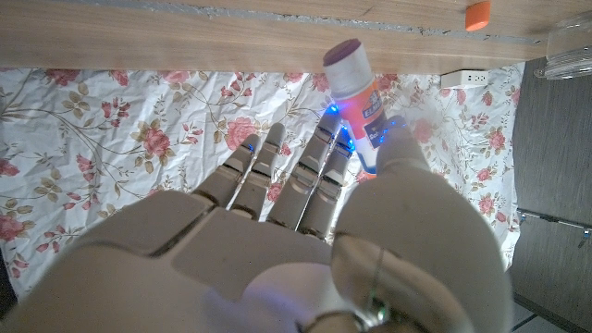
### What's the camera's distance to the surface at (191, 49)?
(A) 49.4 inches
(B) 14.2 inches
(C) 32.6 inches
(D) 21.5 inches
(B)

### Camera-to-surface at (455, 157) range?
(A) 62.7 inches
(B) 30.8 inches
(B)

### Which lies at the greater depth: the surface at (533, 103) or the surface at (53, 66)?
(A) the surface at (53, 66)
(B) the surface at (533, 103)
(B)

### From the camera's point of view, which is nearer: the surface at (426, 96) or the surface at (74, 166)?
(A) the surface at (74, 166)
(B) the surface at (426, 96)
(A)

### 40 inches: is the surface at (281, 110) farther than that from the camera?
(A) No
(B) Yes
(A)

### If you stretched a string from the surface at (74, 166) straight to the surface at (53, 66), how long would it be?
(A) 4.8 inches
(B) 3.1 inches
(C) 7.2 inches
(C)

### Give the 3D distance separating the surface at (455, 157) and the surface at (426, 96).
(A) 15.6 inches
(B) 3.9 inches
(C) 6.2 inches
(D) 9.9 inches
(D)

